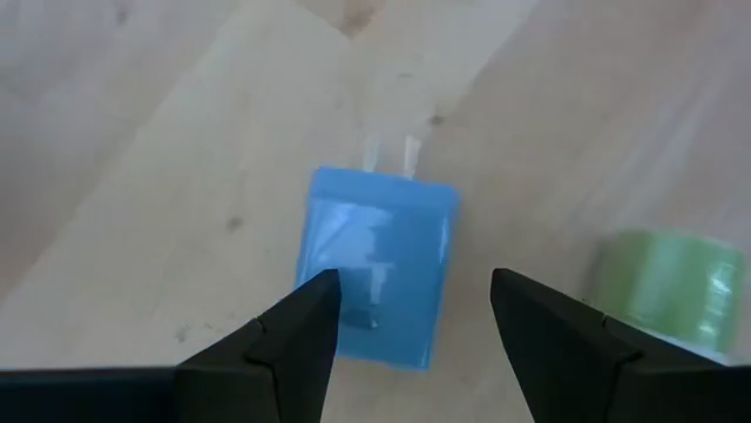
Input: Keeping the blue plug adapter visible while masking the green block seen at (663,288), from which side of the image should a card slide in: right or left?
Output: right
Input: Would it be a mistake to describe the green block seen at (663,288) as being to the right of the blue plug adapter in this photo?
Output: no
